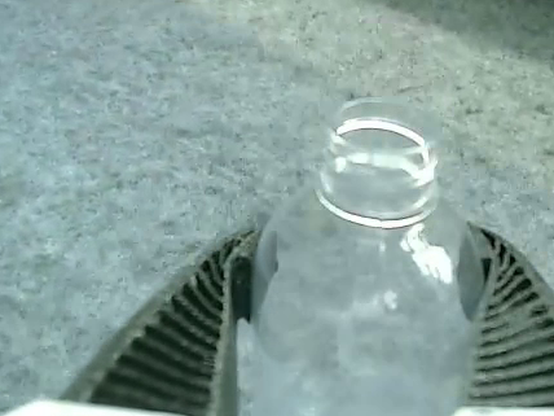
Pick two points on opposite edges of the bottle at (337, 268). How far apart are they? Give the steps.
True size ≈ 4.5 cm
Edge pixels: (254, 266), (483, 274)
Size in the image = √((483 - 254)² + (274 - 266)²) = 229 px
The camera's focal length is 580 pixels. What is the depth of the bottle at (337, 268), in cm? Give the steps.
Depth = focal length × true size / size in the image = 580 × 4.5 / 229 = 11.4 cm
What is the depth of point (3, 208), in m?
0.23
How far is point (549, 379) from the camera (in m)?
0.08
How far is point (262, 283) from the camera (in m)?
0.11
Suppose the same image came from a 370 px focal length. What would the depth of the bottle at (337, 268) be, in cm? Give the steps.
Depth = focal length × true size / size in the image = 370 × 4.5 / 229 = 7.3 cm
